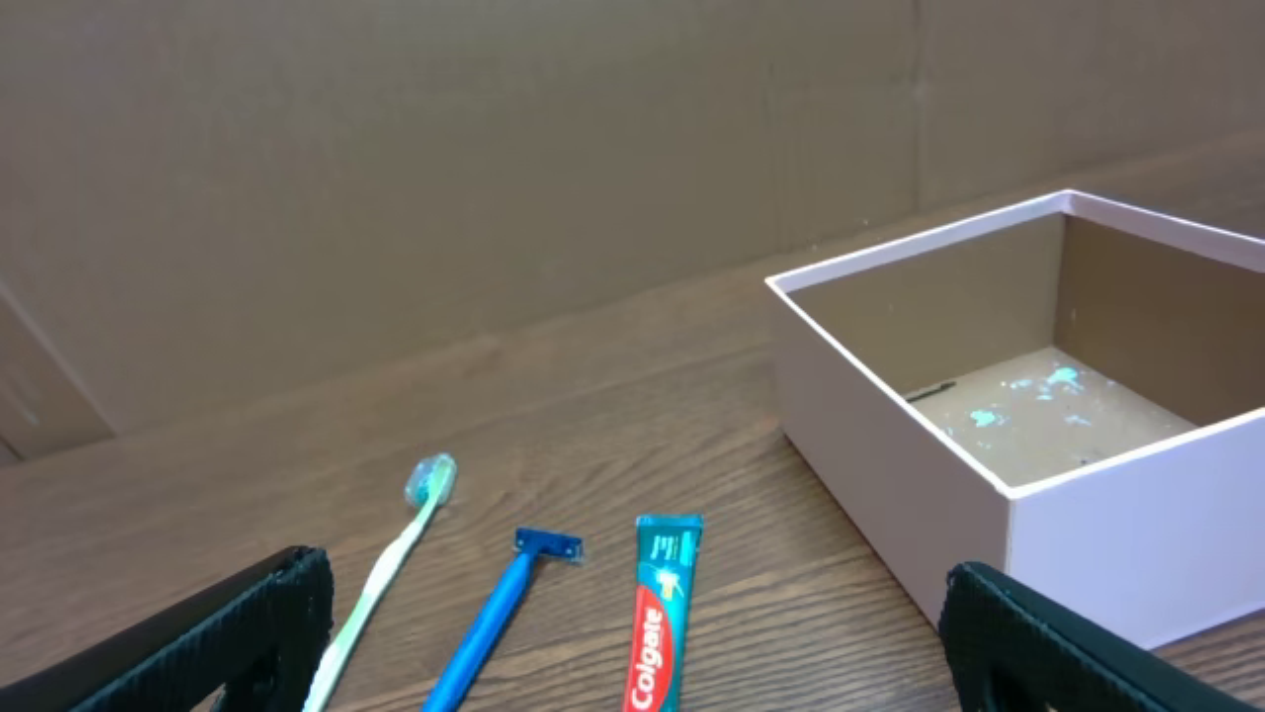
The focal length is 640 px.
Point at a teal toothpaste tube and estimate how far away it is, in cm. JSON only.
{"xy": [669, 534], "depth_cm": 33.1}
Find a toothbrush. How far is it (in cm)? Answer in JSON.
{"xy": [431, 477], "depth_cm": 41.5}
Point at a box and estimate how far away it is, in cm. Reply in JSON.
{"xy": [1020, 353], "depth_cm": 40.5}
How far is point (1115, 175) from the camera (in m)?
0.623
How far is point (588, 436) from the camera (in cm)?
43.8
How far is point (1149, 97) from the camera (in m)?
0.625
